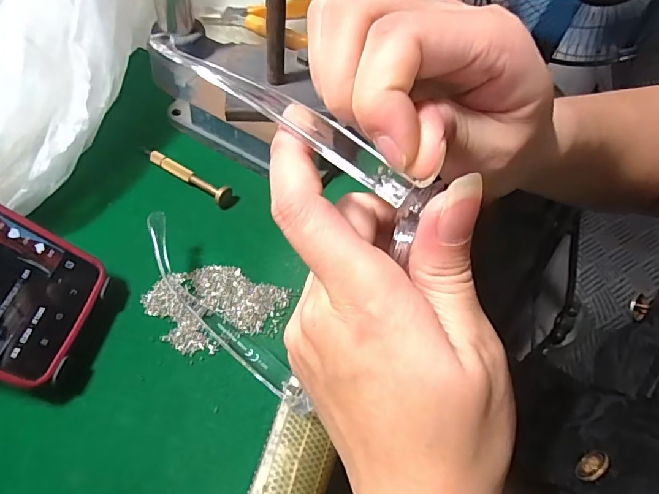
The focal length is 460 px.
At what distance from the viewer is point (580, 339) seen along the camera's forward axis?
788 millimetres

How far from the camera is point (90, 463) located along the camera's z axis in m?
0.23

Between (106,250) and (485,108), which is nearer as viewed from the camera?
(485,108)

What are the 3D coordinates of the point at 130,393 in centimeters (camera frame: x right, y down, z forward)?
(-11.1, 8.2, 25.3)

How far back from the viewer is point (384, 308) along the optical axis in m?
0.14

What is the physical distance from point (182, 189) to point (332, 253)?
0.23 metres

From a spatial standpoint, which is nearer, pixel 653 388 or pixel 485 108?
pixel 485 108

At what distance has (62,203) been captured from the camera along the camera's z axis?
321mm

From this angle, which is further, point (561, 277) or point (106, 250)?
point (561, 277)

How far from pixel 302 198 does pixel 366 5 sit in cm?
6.2

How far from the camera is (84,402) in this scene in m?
0.25

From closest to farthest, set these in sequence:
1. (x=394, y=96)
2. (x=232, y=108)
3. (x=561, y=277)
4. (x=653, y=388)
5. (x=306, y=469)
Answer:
(x=394, y=96) < (x=653, y=388) < (x=306, y=469) < (x=232, y=108) < (x=561, y=277)

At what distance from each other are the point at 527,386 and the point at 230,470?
0.32 meters

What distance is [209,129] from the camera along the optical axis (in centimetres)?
36.1

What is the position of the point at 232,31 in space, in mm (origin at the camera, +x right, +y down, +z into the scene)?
(-100, -220, 468)

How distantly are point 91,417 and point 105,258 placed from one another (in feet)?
0.34

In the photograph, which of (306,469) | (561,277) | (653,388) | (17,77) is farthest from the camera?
(561,277)

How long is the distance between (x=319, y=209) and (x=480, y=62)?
70 millimetres

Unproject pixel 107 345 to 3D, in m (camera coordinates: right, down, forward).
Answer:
(-0.132, 0.059, 0.270)

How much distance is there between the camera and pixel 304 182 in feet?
0.48

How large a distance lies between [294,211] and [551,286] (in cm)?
125.5

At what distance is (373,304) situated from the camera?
0.14 m

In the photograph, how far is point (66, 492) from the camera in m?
0.23
